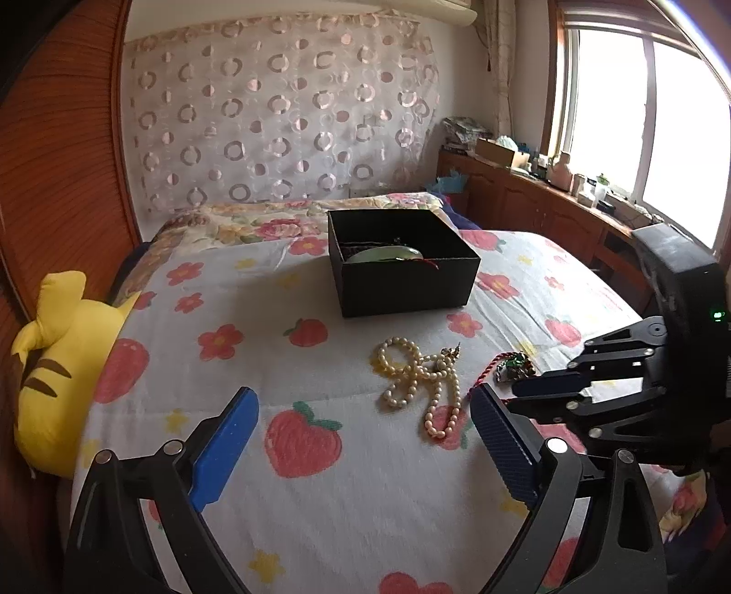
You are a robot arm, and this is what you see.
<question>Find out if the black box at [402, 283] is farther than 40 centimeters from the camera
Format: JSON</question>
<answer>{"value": false}</answer>
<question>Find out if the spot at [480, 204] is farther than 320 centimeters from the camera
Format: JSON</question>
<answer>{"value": false}</answer>
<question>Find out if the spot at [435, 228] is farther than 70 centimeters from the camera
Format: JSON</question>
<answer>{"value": false}</answer>
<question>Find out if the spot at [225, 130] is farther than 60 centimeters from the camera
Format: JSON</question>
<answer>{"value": true}</answer>
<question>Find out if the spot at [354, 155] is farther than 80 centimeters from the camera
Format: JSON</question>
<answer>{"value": true}</answer>
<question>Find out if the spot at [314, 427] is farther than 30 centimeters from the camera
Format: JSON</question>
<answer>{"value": false}</answer>
